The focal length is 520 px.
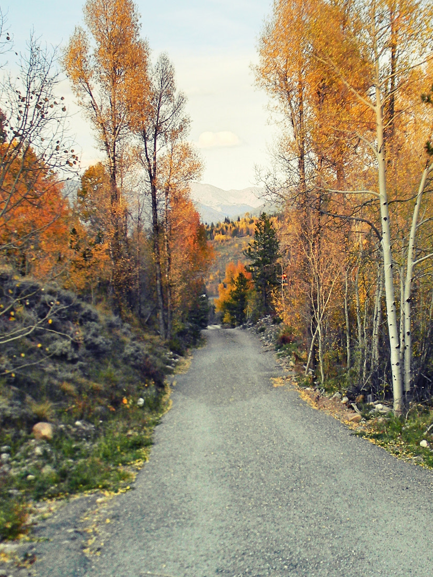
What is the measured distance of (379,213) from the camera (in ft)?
43.9

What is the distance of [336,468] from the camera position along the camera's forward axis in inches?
346

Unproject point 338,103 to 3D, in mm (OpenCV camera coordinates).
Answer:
(3289, -4908, 13788)

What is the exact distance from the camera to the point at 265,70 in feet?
56.1

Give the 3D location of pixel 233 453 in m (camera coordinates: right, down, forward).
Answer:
(0.35, 3.23, 9.96)

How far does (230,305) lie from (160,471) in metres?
51.1

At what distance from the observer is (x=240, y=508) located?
24.2 ft

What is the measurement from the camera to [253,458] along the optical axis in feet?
31.5

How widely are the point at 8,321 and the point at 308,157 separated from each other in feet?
33.1

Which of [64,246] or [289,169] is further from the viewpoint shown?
[64,246]

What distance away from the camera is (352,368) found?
53.7 feet

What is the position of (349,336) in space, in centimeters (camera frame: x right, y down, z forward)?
(424, 153, 1610)

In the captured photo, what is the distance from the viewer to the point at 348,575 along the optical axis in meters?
5.34

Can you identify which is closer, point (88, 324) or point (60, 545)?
point (60, 545)

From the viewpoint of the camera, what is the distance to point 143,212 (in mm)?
28008

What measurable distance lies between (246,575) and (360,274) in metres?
12.6

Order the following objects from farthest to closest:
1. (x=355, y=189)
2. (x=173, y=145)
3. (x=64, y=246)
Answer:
(x=173, y=145) > (x=64, y=246) > (x=355, y=189)

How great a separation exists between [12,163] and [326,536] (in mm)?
5859

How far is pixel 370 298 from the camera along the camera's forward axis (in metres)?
16.9

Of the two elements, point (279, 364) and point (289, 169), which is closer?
point (289, 169)

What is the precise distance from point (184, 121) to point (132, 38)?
438cm

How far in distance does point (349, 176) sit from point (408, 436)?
843 centimetres

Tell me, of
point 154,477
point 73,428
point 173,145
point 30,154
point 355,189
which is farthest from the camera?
point 173,145
